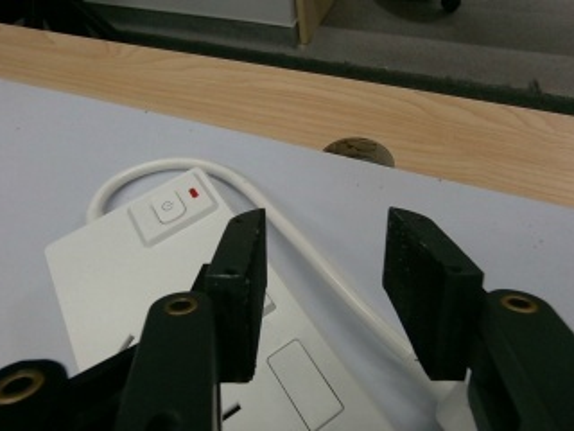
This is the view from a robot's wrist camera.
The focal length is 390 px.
**Can you tell how far the red light @ (194,193) is from the camera (m)? Number only.**
0.191

**Out of the surface at (338,65) and the surface at (395,94), which one is the farther away?**
surface at (338,65)

**Depth check: is the surface at (117,173) in front of the surface at (88,264) from the camera's point of view?**
No

